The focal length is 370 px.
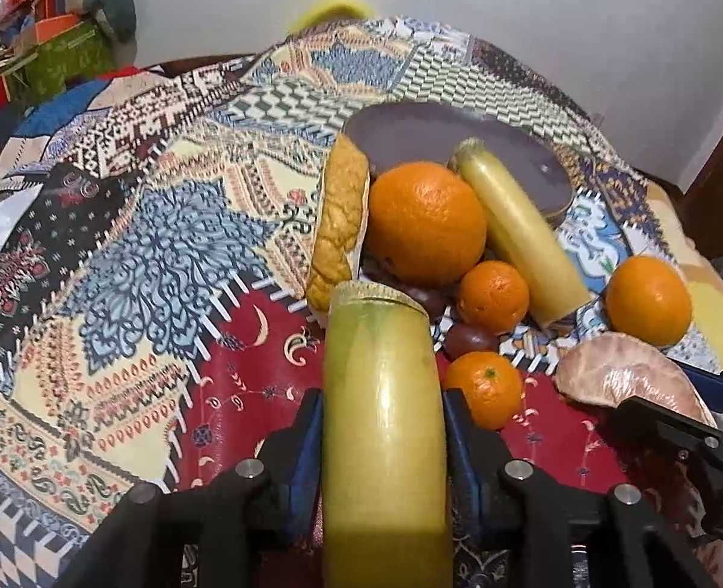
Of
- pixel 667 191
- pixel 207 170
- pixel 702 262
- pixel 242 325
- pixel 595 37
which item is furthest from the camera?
pixel 667 191

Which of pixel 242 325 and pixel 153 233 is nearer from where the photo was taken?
pixel 242 325

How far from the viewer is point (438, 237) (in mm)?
164

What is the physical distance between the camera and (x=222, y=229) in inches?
7.36

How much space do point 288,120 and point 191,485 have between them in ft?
0.94

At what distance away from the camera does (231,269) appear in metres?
0.17

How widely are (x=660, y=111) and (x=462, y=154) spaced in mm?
2030

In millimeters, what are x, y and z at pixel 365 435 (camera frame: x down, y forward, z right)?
(37, 92, 1)

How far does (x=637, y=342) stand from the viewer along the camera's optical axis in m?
0.15

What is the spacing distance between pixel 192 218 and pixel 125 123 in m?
0.21

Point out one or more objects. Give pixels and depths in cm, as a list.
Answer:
- patchwork tablecloth (145,254): 16.8 cm

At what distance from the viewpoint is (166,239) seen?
6.73 inches

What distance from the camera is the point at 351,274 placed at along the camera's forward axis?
152 mm

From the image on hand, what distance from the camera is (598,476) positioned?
12.3 cm

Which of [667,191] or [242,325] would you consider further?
[667,191]

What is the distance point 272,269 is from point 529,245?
0.428 ft

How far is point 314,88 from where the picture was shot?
0.36 metres

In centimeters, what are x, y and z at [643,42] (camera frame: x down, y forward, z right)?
(-116.2, 99.7, 123.7)
